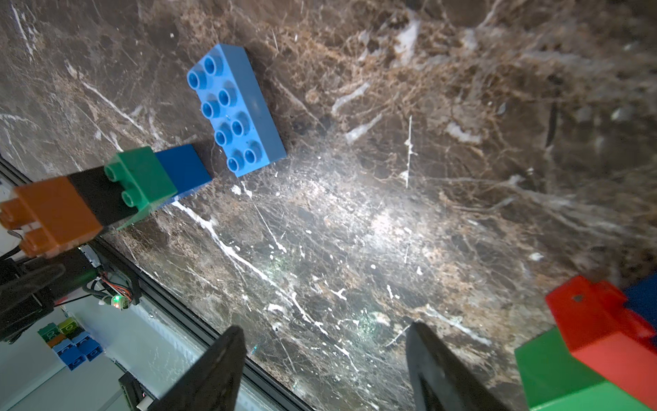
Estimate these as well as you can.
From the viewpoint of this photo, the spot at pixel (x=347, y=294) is 18.1 centimeters away.
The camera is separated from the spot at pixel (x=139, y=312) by 39.8 centimeters.
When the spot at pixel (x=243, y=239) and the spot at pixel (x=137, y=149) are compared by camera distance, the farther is the spot at pixel (x=243, y=239).
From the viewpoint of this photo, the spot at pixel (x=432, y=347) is 7.8 centimeters away.
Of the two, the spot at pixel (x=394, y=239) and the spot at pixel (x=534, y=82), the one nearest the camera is the spot at pixel (x=534, y=82).
